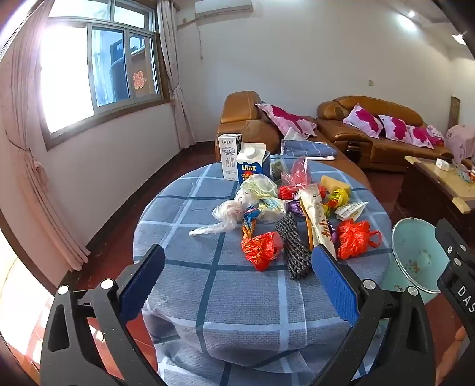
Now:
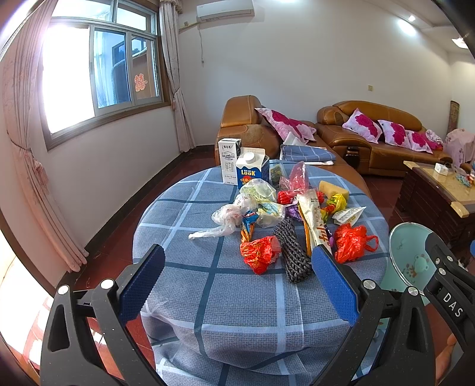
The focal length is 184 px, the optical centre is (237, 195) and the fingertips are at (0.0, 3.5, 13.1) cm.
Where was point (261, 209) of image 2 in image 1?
[263, 204]
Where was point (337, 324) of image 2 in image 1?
[340, 322]
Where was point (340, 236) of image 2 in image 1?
[343, 231]
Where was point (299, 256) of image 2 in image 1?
[301, 252]
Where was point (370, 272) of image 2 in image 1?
[373, 268]
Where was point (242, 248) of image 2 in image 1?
[244, 245]
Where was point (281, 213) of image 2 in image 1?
[283, 208]
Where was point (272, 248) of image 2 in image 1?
[274, 244]
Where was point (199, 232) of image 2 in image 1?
[199, 229]
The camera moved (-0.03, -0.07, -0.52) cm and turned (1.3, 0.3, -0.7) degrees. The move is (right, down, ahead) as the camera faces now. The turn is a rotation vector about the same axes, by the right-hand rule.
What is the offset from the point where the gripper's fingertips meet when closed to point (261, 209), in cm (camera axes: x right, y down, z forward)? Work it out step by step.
In image 1: (263, 204)
Lens distortion: small
Corrected for the turn = (263, 204) rotated by (-1.3, -0.3, 0.7) degrees = (262, 208)
Shift in x = 262 - 261 = 1 px, too small to triangulate
Depth by eye ≈ 36.7 cm
Right of the camera = (x - centre x) × depth / focal length = (261 - 237) × 36.7 / 184 = 4.8 cm
Down from the camera = (y - centre y) × depth / focal length = (209 - 195) × 36.7 / 184 = 2.8 cm
Offset = (right, down, depth) - fingertips = (4.8, 2.8, 36.7) - (0.0, 3.5, 13.1) = (4.8, -0.7, 23.6) cm
Between the fingers? no
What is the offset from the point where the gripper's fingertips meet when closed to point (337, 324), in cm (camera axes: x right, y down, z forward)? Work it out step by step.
In image 1: (340, 322)
Lens distortion: too large to triangulate
Depth by eye ≈ 16.7 cm
Right of the camera ≈ 13.0 cm
Down from the camera ≈ 16.8 cm
Offset = (right, down, depth) - fingertips = (13.0, 16.8, 16.7) - (0.0, 3.5, 13.1) = (13.0, 13.3, 3.6) cm
Between the fingers? no
